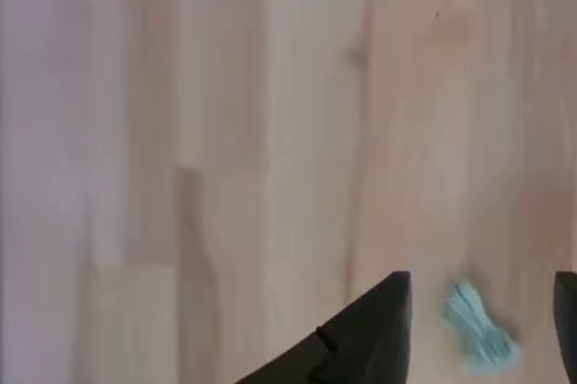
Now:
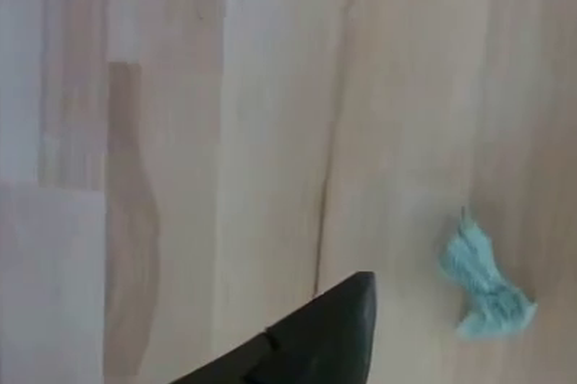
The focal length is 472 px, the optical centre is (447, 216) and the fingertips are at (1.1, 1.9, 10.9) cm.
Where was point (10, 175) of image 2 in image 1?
[101, 259]
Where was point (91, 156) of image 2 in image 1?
[164, 241]
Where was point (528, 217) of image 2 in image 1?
[509, 275]
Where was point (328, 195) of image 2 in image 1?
[353, 266]
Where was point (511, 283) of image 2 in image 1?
[499, 327]
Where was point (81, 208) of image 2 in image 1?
[157, 281]
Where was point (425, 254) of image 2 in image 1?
[431, 308]
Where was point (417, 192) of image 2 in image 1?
[422, 260]
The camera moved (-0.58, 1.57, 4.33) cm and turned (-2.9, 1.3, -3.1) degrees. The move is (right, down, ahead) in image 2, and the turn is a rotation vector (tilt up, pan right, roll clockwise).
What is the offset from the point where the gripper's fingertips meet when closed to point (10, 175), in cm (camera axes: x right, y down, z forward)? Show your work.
Same point in image 1: (101, 259)
Lens distortion: small
With the camera's turn undone = (101, 259) rotated by (2.9, -1.3, 3.1) degrees = (84, 216)
Shift in x = 84 - 10 = 74 px
Pixels from centre = 84 - 447 = -363 px
Depth = (focal length * move right - pixels from centre * move ahead) / shift = (472 * (-0.58) - (-363) * 4.33) / 74 = (-273.76 - (-1571.79)) / 74 = 1298.03 / 74 = 17.5 cm
Right of the camera: about -16.4 cm
Down from the camera: about -1.6 cm
Offset = (right, down, depth) - fingertips = (-16.4, -1.6, 17.5) - (1.1, 1.9, 10.9) = (-17.5, -3.5, 6.6) cm
Is that point where the fingertips would close? no
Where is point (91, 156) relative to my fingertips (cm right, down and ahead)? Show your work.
Same point in image 1: (164, 241)
Lens distortion: small
With the camera's turn undone = (164, 241) rotated by (2.9, -1.3, 3.1) degrees = (149, 201)
Shift in x = 149 - 91 = 58 px
Pixels from centre = 149 - 447 = -298 px
Depth = (focal length * move right - pixels from centre * move ahead) / shift = (472 * (-0.58) - (-298) * 4.33) / 58 = (-273.76 - (-1290.34)) / 58 = 1016.58 / 58 = 17.5 cm
Right of the camera: about -13.4 cm
Down from the camera: about -2.3 cm
Offset = (right, down, depth) - fingertips = (-13.4, -2.3, 17.5) - (1.1, 1.9, 10.9) = (-14.5, -4.2, 6.6) cm
Is that point where the fingertips would close? no
